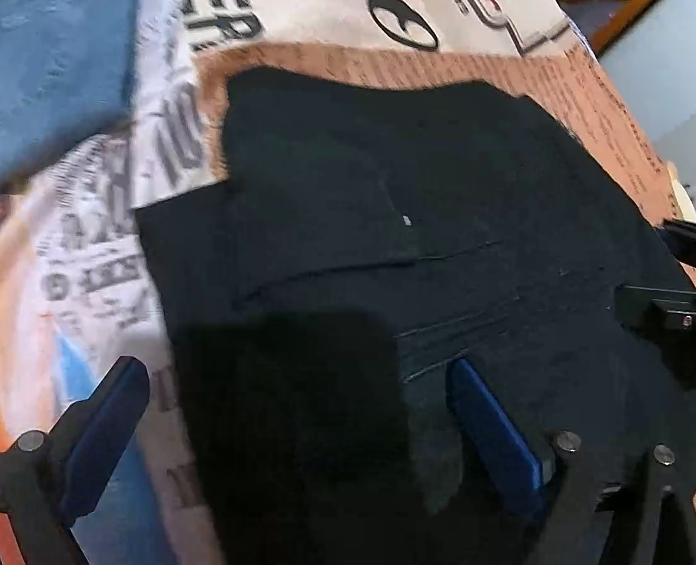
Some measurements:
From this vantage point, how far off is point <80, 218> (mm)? About 158mm.
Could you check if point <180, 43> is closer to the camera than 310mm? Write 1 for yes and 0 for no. 1
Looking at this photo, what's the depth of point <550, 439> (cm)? About 7.2cm.
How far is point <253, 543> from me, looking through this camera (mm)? About 97mm.
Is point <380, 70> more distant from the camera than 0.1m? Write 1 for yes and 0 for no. 1
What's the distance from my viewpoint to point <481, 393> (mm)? About 93mm.
